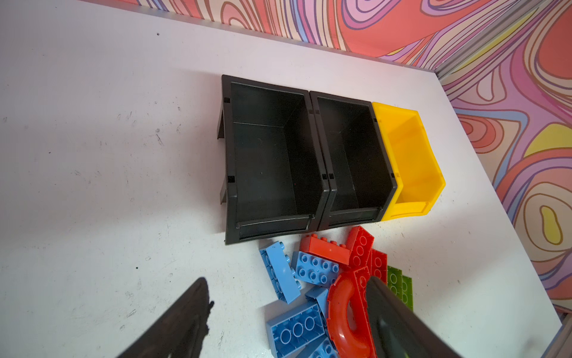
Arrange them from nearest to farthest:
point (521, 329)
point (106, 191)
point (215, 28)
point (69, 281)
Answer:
point (69, 281) → point (106, 191) → point (215, 28) → point (521, 329)

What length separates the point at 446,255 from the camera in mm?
395

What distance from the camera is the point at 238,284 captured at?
0.801 ft

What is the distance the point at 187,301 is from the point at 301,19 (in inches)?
20.06

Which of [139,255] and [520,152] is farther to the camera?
[520,152]

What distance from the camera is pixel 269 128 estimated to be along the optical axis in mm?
329

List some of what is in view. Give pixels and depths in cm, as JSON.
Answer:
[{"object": "single red arch", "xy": [340, 309], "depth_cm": 24.1}]

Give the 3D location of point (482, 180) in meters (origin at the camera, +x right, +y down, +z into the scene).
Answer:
(0.529, 0.012, 0.540)

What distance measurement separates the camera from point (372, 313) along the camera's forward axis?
0.292 ft

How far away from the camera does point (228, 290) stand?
23.8 centimetres

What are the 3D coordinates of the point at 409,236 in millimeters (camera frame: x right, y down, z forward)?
(231, 106, 375)

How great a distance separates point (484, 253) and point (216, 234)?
56.7 centimetres

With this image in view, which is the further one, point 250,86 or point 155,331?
point 250,86

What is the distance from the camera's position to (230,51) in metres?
0.360

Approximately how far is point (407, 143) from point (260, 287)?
369 mm

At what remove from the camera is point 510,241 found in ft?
1.630

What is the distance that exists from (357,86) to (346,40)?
0.131 metres

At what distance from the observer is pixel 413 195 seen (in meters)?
0.387
